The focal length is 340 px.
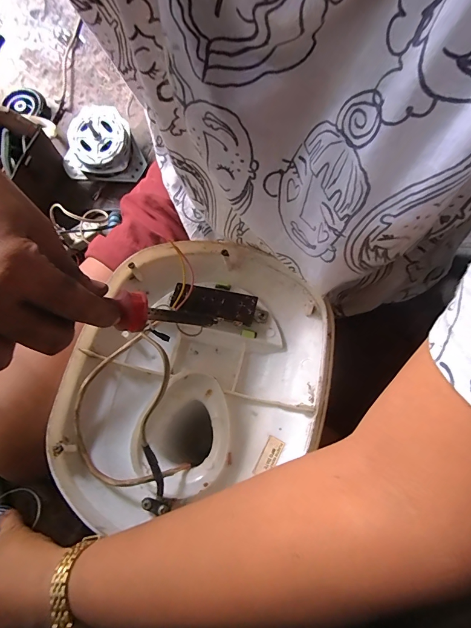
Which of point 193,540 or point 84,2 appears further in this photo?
point 84,2

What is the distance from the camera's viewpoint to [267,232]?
28.2cm

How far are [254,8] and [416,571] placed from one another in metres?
0.26

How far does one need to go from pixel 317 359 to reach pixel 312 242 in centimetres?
10.8

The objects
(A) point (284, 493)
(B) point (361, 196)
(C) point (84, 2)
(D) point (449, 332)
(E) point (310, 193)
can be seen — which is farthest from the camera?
(C) point (84, 2)

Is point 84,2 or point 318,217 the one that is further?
point 84,2

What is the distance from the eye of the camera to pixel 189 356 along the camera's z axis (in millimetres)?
345

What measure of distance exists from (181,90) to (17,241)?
0.14 metres

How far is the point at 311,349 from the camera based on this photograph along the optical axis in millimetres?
311

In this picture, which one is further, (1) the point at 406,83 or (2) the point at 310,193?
(2) the point at 310,193

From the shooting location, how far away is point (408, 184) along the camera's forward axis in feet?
0.56

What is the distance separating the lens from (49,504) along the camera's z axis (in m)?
0.32

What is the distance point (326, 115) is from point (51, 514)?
40.7 cm

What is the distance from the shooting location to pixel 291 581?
0.13 metres

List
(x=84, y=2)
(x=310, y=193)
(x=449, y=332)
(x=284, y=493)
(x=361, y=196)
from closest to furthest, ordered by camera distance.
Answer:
(x=449, y=332) → (x=284, y=493) → (x=361, y=196) → (x=310, y=193) → (x=84, y=2)

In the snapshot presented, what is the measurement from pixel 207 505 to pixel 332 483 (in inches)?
3.04

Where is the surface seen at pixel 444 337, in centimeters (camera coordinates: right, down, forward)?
(7.8, 0.9, 13.0)

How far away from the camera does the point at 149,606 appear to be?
15.9 cm

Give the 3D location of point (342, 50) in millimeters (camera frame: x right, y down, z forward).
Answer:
(52, -129, 180)

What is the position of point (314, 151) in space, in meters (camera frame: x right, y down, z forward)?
(0.047, -0.097, 0.216)

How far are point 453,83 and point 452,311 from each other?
0.09 metres

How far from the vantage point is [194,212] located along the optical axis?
37.8 cm

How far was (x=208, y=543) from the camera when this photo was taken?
0.16 m
